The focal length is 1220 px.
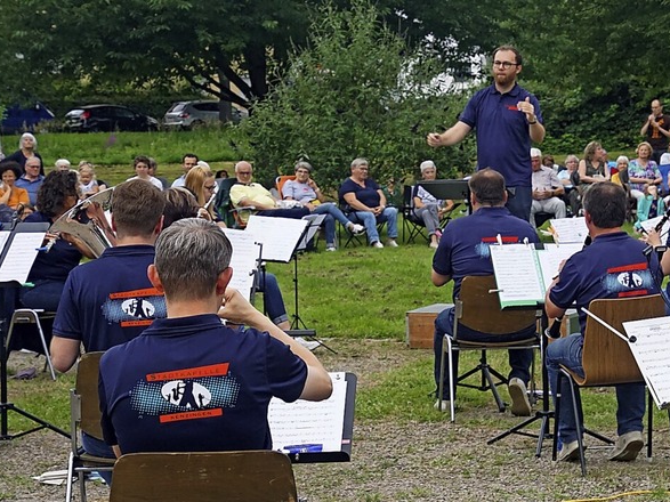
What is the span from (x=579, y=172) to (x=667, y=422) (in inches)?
463

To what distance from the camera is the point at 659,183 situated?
18.6 meters

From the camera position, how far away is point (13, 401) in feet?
27.9

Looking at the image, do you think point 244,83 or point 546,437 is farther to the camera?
point 244,83

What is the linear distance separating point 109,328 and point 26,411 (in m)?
3.30

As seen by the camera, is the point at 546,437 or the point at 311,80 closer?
the point at 546,437

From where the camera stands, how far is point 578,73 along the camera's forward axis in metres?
26.1

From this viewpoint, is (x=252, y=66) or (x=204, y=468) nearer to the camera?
(x=204, y=468)

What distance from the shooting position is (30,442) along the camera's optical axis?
291 inches

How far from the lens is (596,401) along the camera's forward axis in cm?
801

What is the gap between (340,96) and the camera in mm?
18500

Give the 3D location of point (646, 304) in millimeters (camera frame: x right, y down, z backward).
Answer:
(1549, 264, -6085)

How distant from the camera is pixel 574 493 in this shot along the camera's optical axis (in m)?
6.02

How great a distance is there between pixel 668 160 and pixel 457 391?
12.1 meters

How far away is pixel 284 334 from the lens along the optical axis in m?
3.86

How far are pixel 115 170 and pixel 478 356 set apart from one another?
62.4 ft

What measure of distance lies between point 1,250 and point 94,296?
7.76 ft

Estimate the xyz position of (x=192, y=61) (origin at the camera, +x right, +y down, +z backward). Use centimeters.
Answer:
(-362, -482, -3106)

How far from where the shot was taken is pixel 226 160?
28220 mm

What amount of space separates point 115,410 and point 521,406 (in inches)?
172

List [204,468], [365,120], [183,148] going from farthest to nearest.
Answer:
[183,148] → [365,120] → [204,468]

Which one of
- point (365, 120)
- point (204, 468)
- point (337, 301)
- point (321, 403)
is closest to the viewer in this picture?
point (204, 468)

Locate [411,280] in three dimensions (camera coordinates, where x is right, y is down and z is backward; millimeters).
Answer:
(833, 317, -13336)
